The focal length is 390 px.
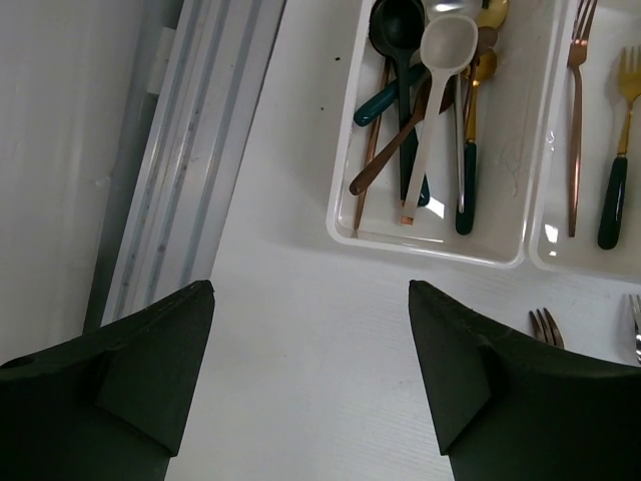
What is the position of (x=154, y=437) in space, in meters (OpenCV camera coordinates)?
(-0.043, 0.049, 0.099)

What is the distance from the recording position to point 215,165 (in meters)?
0.382

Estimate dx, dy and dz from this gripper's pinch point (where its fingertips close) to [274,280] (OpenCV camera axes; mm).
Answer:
(-39, 15, 217)

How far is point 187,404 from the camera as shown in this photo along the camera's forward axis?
0.124m

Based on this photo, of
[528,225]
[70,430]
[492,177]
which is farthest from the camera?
[492,177]

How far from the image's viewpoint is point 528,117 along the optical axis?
0.932 ft

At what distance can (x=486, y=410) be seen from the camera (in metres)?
0.079

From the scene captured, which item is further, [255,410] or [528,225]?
[255,410]

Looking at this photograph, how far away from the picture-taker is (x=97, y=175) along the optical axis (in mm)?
407

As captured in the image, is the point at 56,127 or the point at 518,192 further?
the point at 56,127

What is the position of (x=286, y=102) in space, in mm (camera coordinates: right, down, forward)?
(-34, -134, 366)

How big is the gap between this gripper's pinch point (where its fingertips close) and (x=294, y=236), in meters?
0.219

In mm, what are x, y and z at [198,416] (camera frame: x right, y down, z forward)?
(-118, 160, 367)

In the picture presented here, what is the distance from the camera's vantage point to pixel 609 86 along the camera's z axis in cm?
36.1

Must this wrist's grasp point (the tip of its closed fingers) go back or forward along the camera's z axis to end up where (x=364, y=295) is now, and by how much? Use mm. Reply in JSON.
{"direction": "forward", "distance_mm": 217}

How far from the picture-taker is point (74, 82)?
0.347 m

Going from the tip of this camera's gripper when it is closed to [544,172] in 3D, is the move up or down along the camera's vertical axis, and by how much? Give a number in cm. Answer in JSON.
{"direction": "up", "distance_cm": 6.7}

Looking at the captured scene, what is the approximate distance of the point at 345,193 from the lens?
1.185ft

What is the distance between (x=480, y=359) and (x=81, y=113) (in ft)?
1.359

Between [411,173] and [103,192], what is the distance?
32.0 centimetres

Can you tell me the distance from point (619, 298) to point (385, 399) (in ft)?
0.792

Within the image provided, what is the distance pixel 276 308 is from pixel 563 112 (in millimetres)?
322

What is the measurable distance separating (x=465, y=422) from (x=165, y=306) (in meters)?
0.086

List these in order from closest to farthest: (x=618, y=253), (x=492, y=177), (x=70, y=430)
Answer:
(x=70, y=430), (x=492, y=177), (x=618, y=253)

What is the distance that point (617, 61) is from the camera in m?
0.360

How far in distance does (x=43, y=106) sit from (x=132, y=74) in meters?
0.132

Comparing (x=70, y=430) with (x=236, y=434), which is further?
(x=236, y=434)
